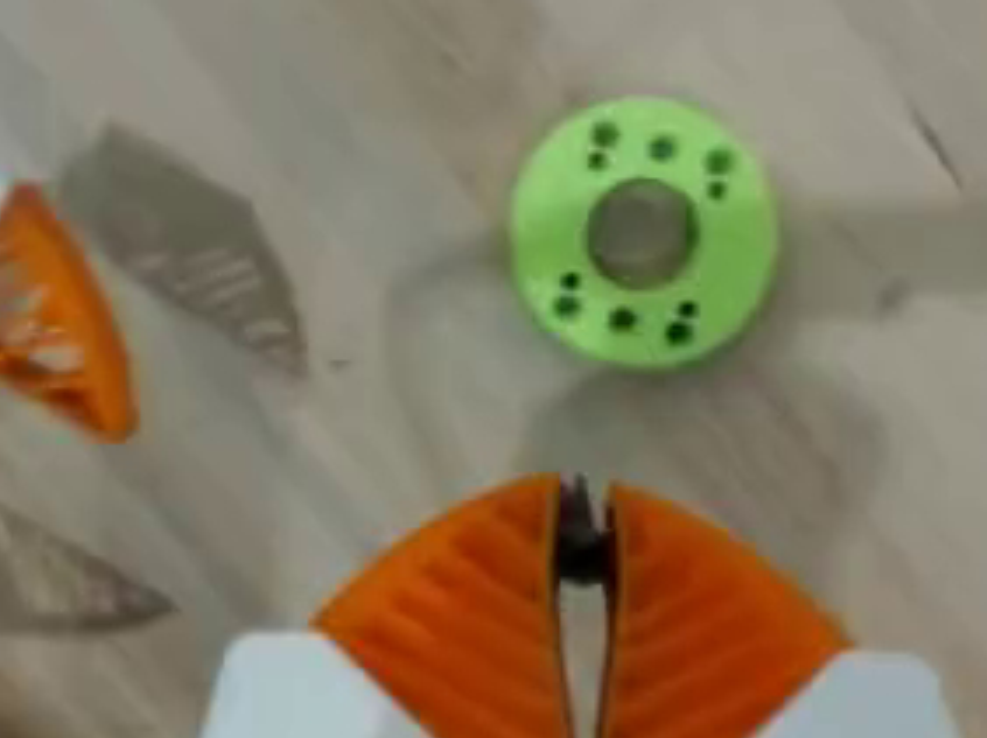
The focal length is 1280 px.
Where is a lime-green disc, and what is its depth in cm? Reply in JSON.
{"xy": [645, 323], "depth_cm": 42.8}
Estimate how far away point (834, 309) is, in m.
0.45
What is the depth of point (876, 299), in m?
0.44
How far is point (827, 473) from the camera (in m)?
0.46
